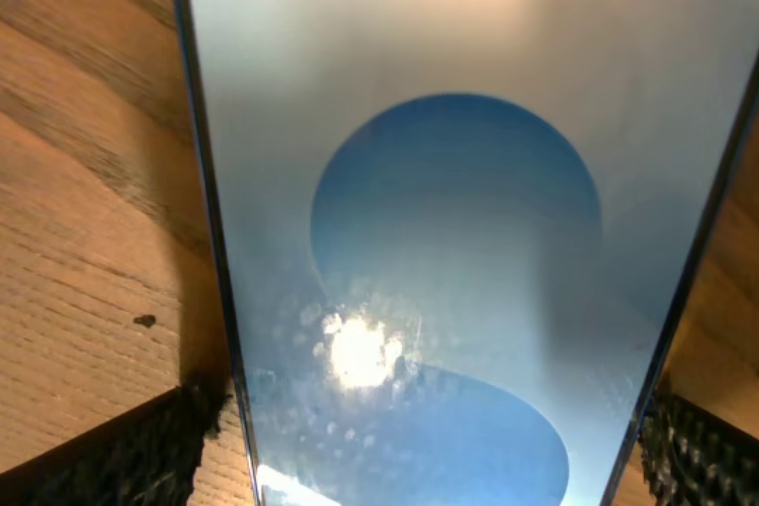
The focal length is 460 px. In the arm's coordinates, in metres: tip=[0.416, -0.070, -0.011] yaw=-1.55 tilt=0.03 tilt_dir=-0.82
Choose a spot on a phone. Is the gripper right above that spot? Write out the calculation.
Phone: at (468, 152)
Going straight down, the gripper lands at: (422, 414)
Gap right in the picture: about 0.007 m
Gap up in the picture: about 0.056 m
Picture right, in the arm's axes = (cos(yaw), sin(yaw)) = (cos(-1.55), sin(-1.55)) = (0.021, -1.000)
Picture up, in the arm's axes = (-sin(yaw), cos(yaw)) = (1.000, 0.021)
Move = gap right * picture right + gap up * picture up = 0.007 * (0.021, -1.000) + 0.056 * (1.000, 0.021) = (0.056, -0.006) m
New position = tip + move = (0.416, -0.070) + (0.056, -0.006) = (0.472, -0.076) m
Length of the move = sqrt(0.056^2 + (-0.006)^2) = 0.056 m
Lined up (within 0.02 m)? 0.056 >= 0.02, so no
